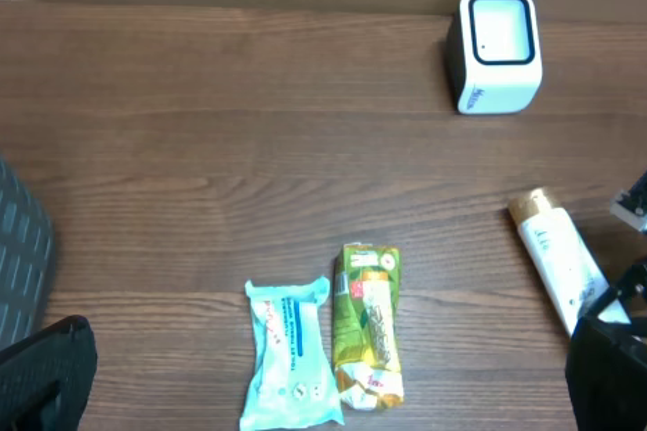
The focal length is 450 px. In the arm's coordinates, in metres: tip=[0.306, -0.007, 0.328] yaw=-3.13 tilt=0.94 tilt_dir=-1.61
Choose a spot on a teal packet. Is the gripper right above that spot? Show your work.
Teal packet: at (291, 402)
Where the gripper would land: (291, 397)
Error right in the picture ≈ 0.000 m
Error up in the picture ≈ -0.004 m
Picture right, in the arm's axes = (cos(yaw), sin(yaw)) = (cos(-3.13), sin(-3.13)) = (-1.000, -0.012)
Picture up, in the arm's axes = (-sin(yaw), cos(yaw)) = (0.012, -1.000)
Move = error right * picture right + error up * picture up = 0.000 * (-1.000, -0.012) + (-0.004) * (0.012, -1.000) = (0.000, 0.004) m
Target = tip + move = (0.306, -0.007) + (0.000, 0.004) = (0.306, -0.003) m
Length of the move = sqrt(0.000^2 + 0.004^2) = 0.004 m
Lined up (within 0.02 m)? 0.004 < 0.02, so yes
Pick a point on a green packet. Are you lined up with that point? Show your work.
Green packet: at (369, 265)
Where the gripper would land: (291, 397)
Error right in the picture ≈ 0.063 m
Error up in the picture ≈ 0.106 m
Picture right, in the arm's axes = (cos(yaw), sin(yaw)) = (cos(-3.13), sin(-3.13)) = (-1.000, -0.012)
Picture up, in the arm's axes = (-sin(yaw), cos(yaw)) = (0.012, -1.000)
Move = error right * picture right + error up * picture up = 0.063 * (-1.000, -0.012) + 0.106 * (0.012, -1.000) = (-0.062, -0.107) m
Target = tip + move = (0.306, -0.007) + (-0.062, -0.107) = (0.244, -0.114) m
Length of the move = sqrt((-0.062)^2 + (-0.107)^2) = 0.124 m
Lined up (within 0.02 m)? 0.124 >= 0.02, so no
